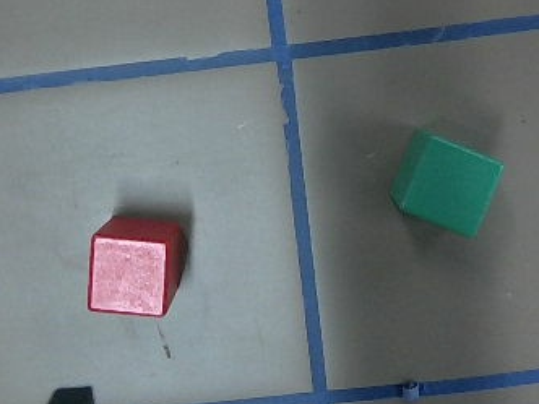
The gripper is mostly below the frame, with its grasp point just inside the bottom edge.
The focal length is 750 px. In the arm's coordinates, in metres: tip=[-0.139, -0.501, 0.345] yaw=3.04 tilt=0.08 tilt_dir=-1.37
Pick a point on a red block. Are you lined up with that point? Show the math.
Red block: pixel (135, 252)
Going straight down, the gripper lands at: (296, 195)
Gap right in the image ≈ -0.100 m
Gap up in the image ≈ -0.027 m
Image right, in the arm's axes = (cos(yaw), sin(yaw)) = (cos(3.04), sin(3.04)) = (-0.995, 0.101)
Image up, in the arm's axes = (-sin(yaw), cos(yaw)) = (-0.101, -0.995)
Move = gap right × image right + gap up × image up = -0.100 × (-0.995, 0.101) + (-0.027) × (-0.101, -0.995) = (0.102, 0.017) m
Goal = tip + move = (-0.139, -0.501) + (0.102, 0.017) = (-0.037, -0.484) m
Distance to move = √(0.102² + 0.017²) = 0.103 m
Lined up (within 0.02 m)? 0.103 ≥ 0.02, so no
